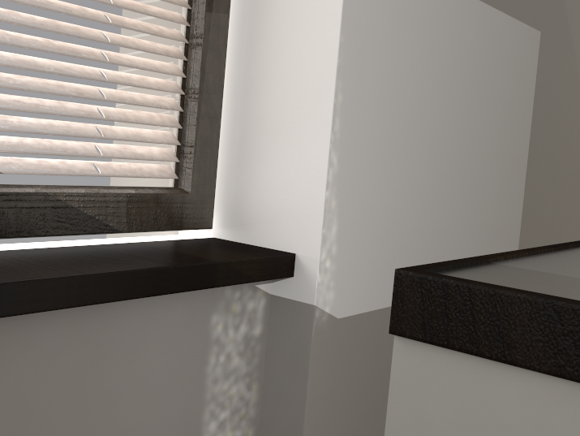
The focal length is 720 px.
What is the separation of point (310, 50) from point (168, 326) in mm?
602

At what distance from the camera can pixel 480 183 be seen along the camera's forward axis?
200 centimetres

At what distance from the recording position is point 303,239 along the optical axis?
144 centimetres

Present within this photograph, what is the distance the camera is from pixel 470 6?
1820 millimetres

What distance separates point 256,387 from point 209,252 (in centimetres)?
32

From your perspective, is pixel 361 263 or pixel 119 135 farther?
pixel 361 263

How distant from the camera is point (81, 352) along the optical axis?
1122 millimetres

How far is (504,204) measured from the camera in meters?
2.17

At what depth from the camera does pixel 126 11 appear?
1.75 meters

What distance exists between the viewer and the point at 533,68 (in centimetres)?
222

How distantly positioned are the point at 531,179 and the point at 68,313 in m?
1.68

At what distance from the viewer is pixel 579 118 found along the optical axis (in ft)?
8.70

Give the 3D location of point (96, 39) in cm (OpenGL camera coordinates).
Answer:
(-35, 32, -128)

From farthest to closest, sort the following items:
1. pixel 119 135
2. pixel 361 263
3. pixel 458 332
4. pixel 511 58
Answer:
pixel 511 58 > pixel 361 263 > pixel 119 135 > pixel 458 332

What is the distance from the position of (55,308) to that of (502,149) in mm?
1483

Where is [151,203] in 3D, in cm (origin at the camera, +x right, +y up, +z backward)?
(-27, 3, -140)

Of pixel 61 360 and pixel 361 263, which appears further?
pixel 361 263

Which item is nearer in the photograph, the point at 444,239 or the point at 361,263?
the point at 361,263

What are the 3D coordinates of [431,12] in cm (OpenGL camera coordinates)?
(32, 47, -166)

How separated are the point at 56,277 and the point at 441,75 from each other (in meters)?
1.10

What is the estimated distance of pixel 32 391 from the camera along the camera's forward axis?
106 centimetres

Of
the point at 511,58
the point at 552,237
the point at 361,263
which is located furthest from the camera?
the point at 552,237

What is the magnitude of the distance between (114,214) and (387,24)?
0.69 meters
